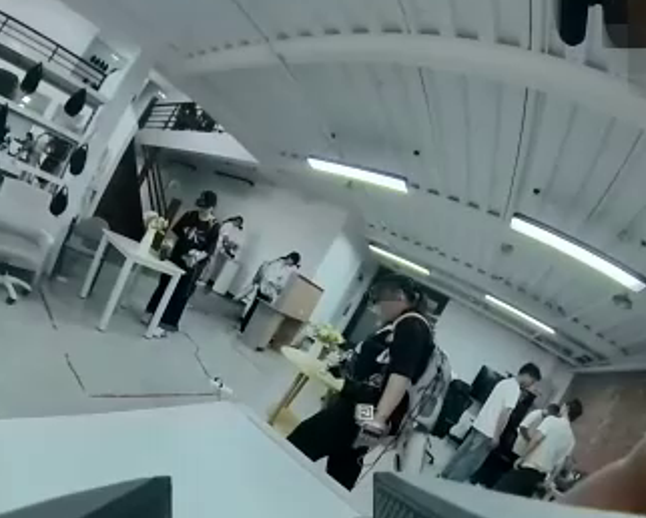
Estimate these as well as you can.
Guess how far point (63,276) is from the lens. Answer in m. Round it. around 2.63 metres
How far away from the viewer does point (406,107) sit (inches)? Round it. around 98 inches
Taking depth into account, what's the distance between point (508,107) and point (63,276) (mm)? around 4268 millimetres
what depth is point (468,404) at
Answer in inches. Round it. around 134 inches
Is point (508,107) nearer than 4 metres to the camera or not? yes
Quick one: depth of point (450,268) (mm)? around 4492 millimetres
